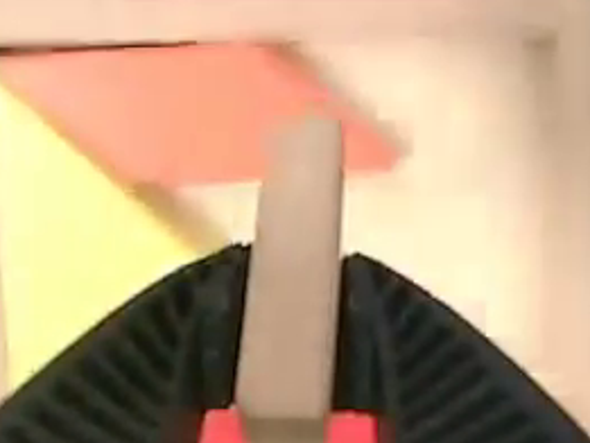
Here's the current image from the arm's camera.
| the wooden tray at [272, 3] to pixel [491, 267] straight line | 7.0cm |
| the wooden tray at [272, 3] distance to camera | 19.3cm |
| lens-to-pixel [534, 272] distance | 21.1cm |
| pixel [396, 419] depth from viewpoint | 10.1cm |
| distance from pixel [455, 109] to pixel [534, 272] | 3.8cm |
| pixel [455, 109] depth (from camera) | 20.3cm |
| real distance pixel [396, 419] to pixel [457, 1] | 11.1cm |
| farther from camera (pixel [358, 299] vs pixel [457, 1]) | Pixel [457, 1] |
